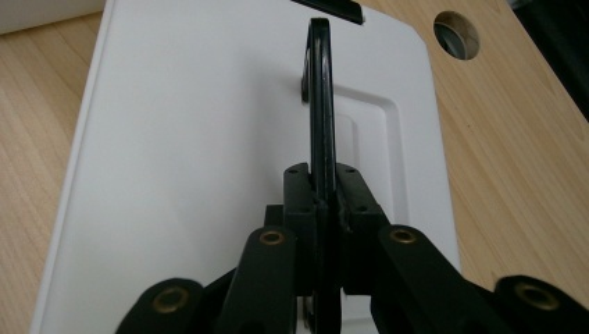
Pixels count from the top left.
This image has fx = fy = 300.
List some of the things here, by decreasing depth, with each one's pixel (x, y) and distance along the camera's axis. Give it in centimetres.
1. black plastic part: [414, 277], 7.3 cm
2. black plastic part: [260, 298], 6.7 cm
3. black plastic part: [534, 305], 6.7 cm

